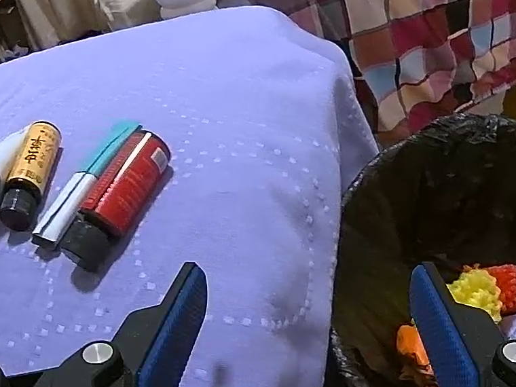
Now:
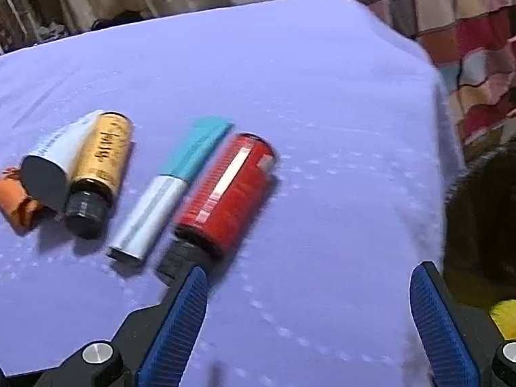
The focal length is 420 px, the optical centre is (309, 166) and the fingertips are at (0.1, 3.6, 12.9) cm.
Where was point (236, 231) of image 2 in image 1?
[130, 215]
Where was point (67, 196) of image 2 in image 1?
[2, 194]
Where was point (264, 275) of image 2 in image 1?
[154, 253]
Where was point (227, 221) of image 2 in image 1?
[121, 205]
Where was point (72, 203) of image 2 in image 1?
[5, 199]
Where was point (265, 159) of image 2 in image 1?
[158, 151]
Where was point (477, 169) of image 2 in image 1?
[387, 157]
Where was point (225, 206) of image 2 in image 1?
[119, 193]
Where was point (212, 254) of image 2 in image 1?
[109, 235]
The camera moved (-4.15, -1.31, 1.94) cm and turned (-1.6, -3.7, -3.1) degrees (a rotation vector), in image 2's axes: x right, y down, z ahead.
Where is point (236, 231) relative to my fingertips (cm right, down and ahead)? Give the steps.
Match in image 1: (130, 215)
Lens distortion: too large to triangulate
Depth ≈ 16.3 cm
Right of the camera = (x - centre x) × depth / focal length = (236 - 309) × 16.3 / 420 = -2.8 cm
Down from the camera = (y - centre y) × depth / focal length = (231 - 166) × 16.3 / 420 = 2.5 cm
Offset = (right, down, depth) - fingertips = (-2.8, 2.5, 16.3) - (0.1, 3.6, 12.9) = (-2.9, -1.1, 3.4) cm
Is that point where the fingertips would close? no
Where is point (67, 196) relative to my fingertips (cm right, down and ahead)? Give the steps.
Match in image 1: (2, 194)
Lens distortion: significant, but it mostly cancels in the depth
Corrected for the turn = (2, 194) rotated by (1.6, 3.7, 3.1) degrees = (41, 166)
Parallax in y = 166 - 196 = -30 px
Pixels from centre = 166 - 166 = 0 px
Depth = (focal length × move down - pixels from centre × move ahead) / parallax = (420 × (-1.31) - 0 × 1.94) / (-30) = (-550.2 - 0) / (-30) = -550.2 / (-30) = 18.3 cm
Right of the camera ≈ -12.0 cm
Down from the camera ≈ 1.5 cm
Offset = (right, down, depth) - fingertips = (-12.0, 1.5, 18.3) - (0.1, 3.6, 12.9) = (-12.1, -2.1, 5.4) cm
Is that point where the fingertips would close? no
